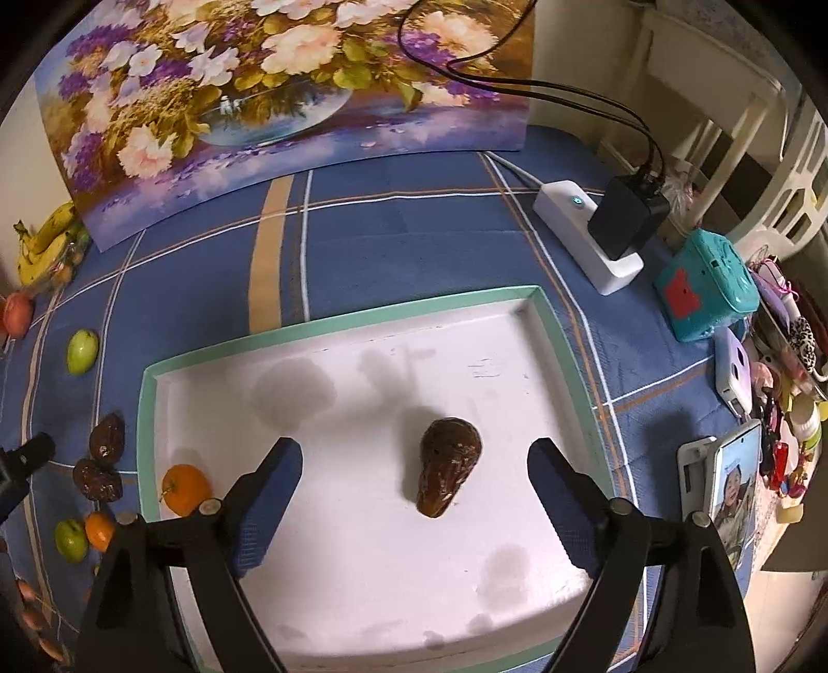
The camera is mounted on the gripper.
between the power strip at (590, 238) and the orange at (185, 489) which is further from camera The power strip.
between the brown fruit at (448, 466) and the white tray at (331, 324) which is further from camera The white tray.
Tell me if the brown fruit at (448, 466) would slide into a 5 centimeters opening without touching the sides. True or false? True.
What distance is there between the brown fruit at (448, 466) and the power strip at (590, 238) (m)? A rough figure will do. ~0.21 meters.
